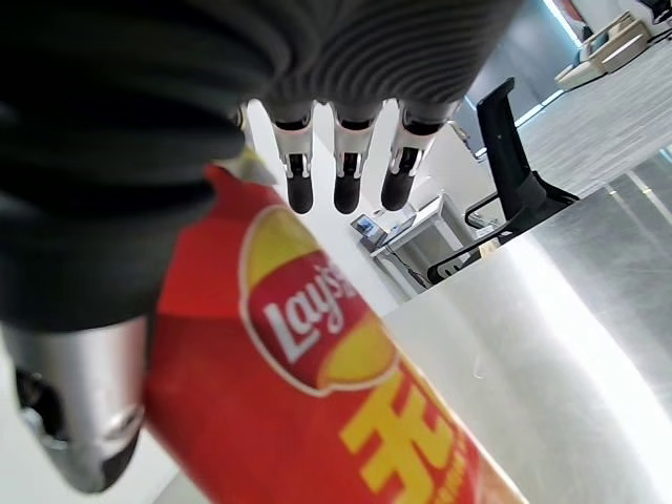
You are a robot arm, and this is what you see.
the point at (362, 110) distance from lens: 127mm
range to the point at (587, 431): 266mm
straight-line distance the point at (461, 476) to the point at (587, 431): 264mm
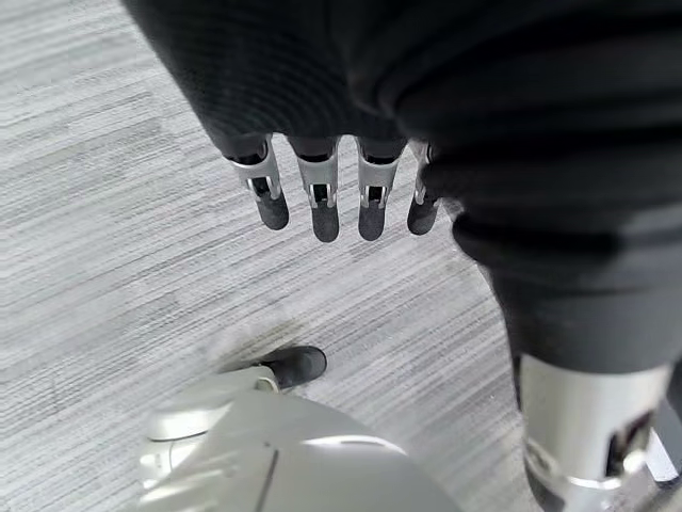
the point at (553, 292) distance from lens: 61mm
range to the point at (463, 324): 571mm
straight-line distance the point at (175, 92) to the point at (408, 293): 508mm
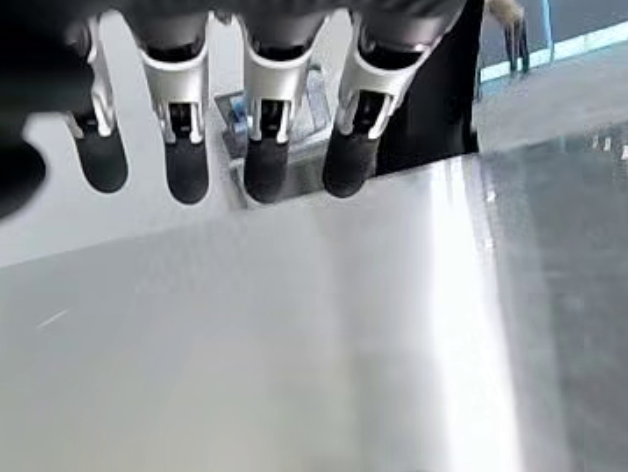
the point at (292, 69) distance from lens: 157mm
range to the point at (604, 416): 217mm
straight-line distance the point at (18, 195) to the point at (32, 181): 3mm
